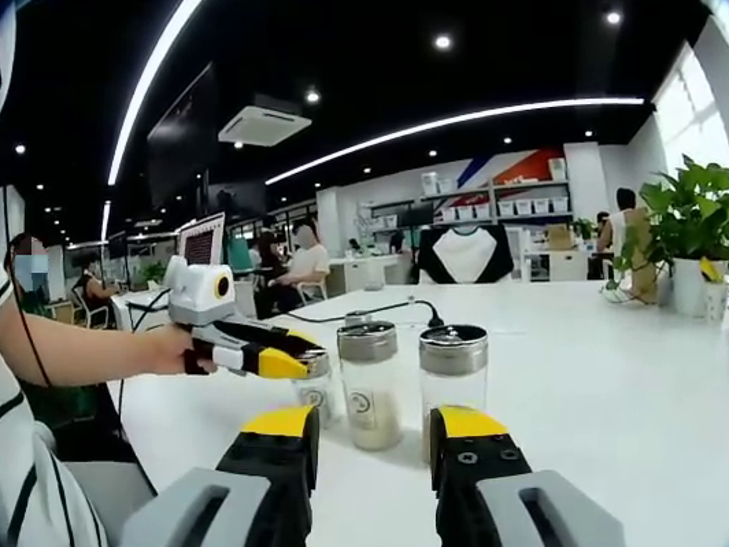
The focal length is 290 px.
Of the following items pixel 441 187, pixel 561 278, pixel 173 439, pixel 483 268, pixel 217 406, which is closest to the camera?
pixel 173 439

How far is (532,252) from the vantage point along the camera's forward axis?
252.0 cm

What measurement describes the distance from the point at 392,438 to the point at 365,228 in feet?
18.350

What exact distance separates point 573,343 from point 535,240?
2.970 meters

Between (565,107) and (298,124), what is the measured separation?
3878 millimetres

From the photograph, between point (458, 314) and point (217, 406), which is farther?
point (458, 314)

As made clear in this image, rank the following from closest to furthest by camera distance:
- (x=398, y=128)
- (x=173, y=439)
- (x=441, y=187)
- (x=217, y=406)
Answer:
(x=173, y=439)
(x=217, y=406)
(x=398, y=128)
(x=441, y=187)

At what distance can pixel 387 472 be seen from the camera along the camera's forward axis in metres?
0.209

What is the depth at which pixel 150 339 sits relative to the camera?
0.246 meters

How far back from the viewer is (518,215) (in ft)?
14.101

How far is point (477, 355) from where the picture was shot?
0.188 metres

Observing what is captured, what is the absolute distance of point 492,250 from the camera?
51.08 inches

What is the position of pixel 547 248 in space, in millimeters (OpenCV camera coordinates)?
(1882, -265, 2555)

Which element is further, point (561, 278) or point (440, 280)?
point (561, 278)

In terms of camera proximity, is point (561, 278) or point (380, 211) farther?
point (380, 211)

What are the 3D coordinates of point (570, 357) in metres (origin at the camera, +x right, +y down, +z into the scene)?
(0.318, 0.128, 0.351)

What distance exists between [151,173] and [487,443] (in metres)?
1.391

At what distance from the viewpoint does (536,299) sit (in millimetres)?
730

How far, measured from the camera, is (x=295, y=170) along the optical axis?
4.890 m

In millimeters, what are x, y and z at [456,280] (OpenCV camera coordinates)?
(438, 32, 1327)

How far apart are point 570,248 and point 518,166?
275.0 cm

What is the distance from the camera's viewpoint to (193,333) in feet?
0.873

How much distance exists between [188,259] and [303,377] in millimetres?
915
